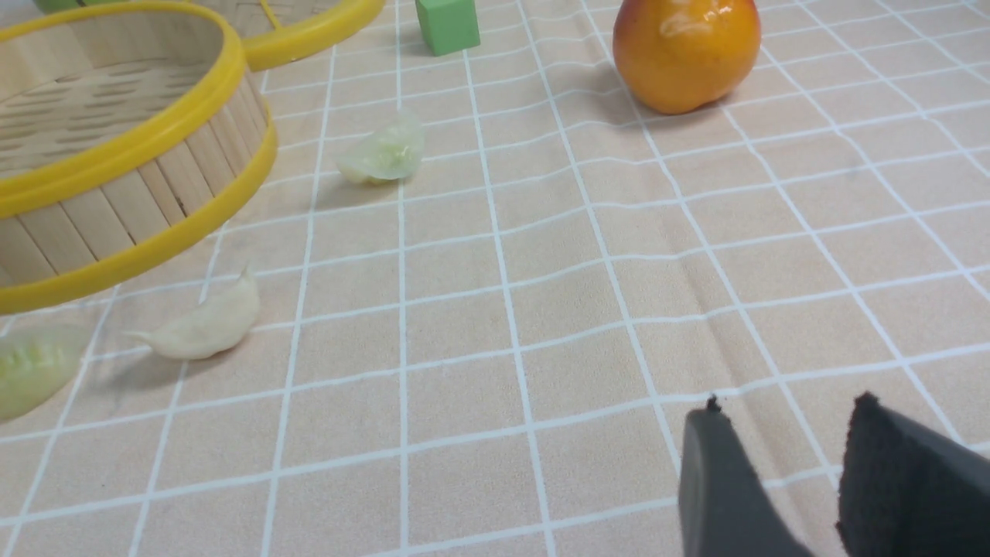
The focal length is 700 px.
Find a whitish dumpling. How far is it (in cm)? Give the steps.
Location: (206, 326)
Opposite edges: (154, 351), (259, 296)
Apparent size = √((259 − 154)² + (351 − 296)²) = 119 px
Real size ≈ 4.9 cm
Distance from the camera = focal length × real size / apparent size = 700 × 4.9 / 119 = 28.8 cm
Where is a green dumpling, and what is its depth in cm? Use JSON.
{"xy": [383, 152], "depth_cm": 39.4}
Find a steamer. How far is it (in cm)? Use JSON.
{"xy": [116, 155], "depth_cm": 32.8}
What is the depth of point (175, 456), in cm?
27.5
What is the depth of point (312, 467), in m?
0.263
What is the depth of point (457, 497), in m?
0.246
